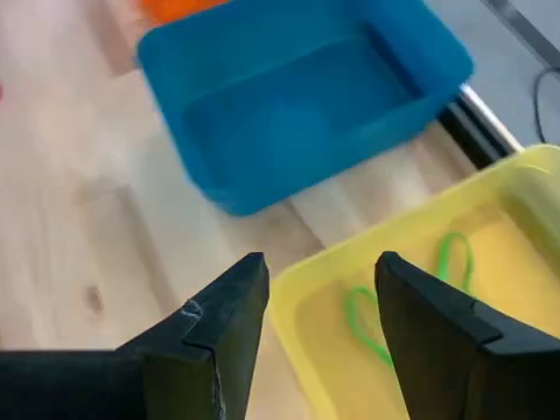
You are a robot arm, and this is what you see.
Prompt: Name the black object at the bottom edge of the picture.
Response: a two-fingered gripper

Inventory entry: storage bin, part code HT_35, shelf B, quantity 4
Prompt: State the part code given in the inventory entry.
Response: HT_35

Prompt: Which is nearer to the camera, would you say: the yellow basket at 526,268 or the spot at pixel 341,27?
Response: The yellow basket at 526,268.

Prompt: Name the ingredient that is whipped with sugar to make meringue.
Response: egg whites

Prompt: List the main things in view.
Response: blue bin, yellow bin, green loop-shaped item, wooden surface, black gripper fingers

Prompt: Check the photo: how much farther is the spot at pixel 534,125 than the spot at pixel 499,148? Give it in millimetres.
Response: Around 968 mm.

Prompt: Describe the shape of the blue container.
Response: rectangular with rounded corners

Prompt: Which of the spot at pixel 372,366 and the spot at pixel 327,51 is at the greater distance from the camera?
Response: The spot at pixel 327,51.

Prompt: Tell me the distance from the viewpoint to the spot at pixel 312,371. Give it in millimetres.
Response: Around 227 mm.

